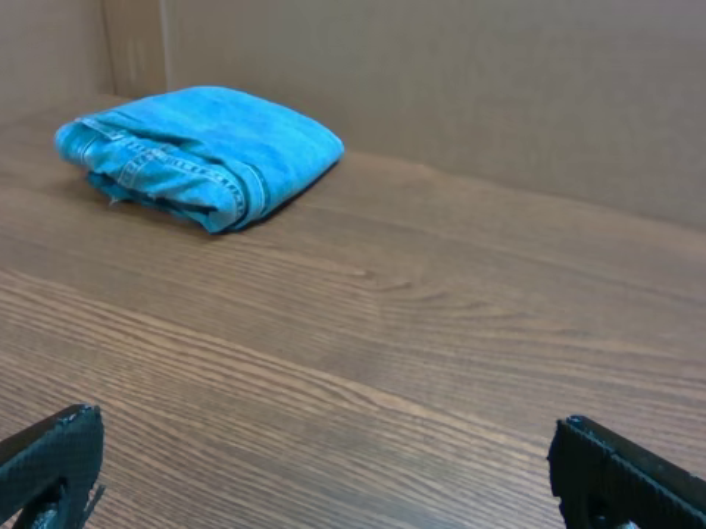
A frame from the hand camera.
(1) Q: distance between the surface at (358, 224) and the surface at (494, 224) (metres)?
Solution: The surface at (358, 224) and the surface at (494, 224) are 0.150 m apart.
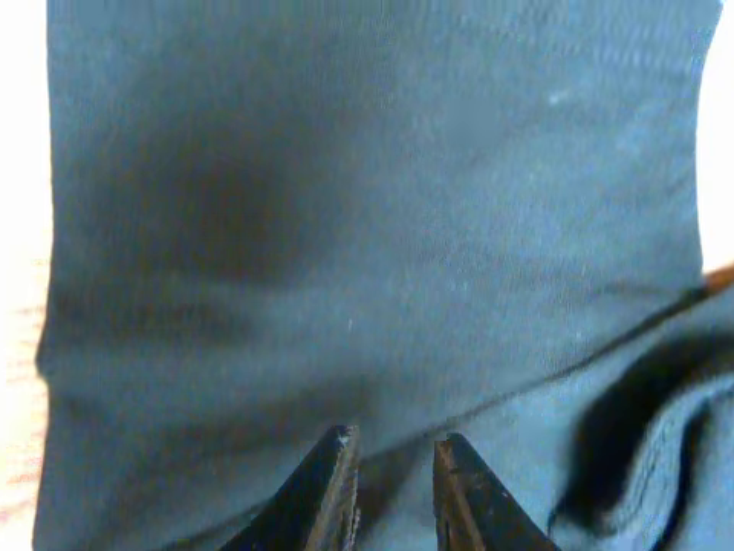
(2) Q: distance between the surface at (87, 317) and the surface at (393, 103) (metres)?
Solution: The surface at (87, 317) and the surface at (393, 103) are 0.094 m apart.
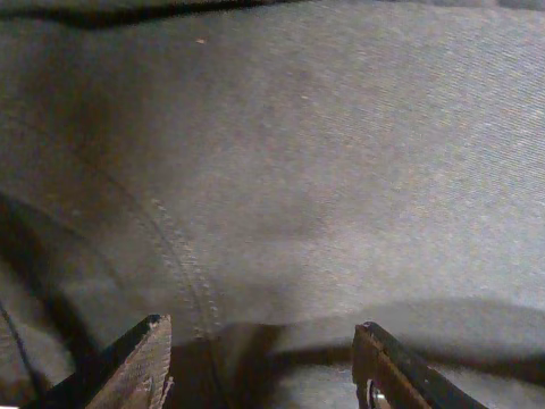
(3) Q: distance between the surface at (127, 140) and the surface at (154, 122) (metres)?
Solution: The surface at (127, 140) and the surface at (154, 122) are 0.013 m apart.
